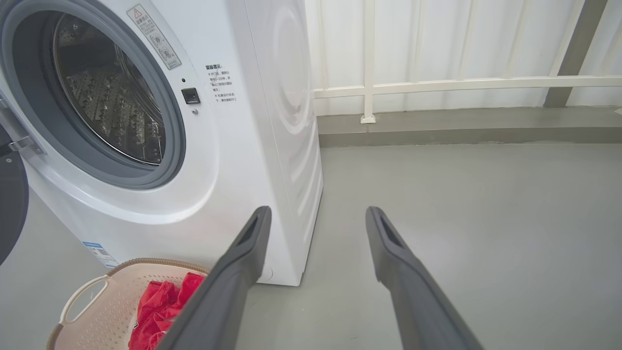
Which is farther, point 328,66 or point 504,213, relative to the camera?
point 328,66

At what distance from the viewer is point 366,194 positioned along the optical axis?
88.2 cm

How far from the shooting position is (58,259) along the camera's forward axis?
2.617ft

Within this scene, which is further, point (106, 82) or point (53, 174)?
point (106, 82)

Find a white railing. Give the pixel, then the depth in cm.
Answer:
[438, 85], 109.8 cm

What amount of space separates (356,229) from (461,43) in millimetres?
970

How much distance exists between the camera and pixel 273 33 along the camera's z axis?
15.41 inches

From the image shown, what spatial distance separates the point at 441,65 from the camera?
1.073 metres

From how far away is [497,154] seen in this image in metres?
0.982

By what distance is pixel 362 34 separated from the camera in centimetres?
105.8

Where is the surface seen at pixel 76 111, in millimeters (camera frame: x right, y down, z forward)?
(-502, -180, 492)

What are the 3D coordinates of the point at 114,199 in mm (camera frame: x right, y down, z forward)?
(-429, 11, 514)

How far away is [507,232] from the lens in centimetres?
65.5

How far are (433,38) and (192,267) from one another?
1.271 meters

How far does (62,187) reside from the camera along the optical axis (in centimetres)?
50.2

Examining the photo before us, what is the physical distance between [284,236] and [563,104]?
1.496 metres

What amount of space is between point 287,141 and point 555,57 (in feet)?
4.338

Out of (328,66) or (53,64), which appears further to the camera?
(328,66)
